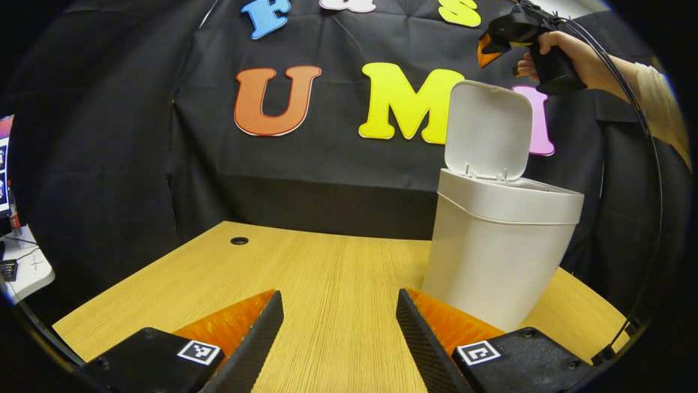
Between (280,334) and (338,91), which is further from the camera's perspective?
(338,91)

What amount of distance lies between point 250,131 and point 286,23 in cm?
47.7

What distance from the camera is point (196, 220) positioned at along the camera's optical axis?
28.22 inches

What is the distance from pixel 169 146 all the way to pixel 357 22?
0.806 m

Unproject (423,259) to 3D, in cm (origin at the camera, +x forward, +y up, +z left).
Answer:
(55.0, -17.4, -18.3)

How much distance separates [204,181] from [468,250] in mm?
780

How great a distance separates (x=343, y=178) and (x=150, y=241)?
69.9 centimetres

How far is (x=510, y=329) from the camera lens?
0.263 meters

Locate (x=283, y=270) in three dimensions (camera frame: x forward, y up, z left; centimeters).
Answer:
(46.3, -17.4, 13.5)

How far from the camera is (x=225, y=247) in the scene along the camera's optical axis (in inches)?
20.71

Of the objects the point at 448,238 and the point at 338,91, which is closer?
the point at 448,238

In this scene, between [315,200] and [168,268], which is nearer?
[168,268]

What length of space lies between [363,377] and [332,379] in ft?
0.125

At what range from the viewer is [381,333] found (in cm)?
29.9

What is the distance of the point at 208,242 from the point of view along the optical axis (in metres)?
0.539

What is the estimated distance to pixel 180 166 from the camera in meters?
0.666

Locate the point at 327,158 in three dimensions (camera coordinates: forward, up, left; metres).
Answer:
(0.682, 0.124, 0.063)

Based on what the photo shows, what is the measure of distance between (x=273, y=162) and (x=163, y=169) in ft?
1.325

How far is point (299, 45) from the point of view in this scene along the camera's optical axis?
633mm

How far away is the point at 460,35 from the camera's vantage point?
615 millimetres

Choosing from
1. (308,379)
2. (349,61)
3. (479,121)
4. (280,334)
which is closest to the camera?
(308,379)

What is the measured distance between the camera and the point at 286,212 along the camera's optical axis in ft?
2.321

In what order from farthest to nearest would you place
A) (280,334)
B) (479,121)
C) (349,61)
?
1. (349,61)
2. (479,121)
3. (280,334)
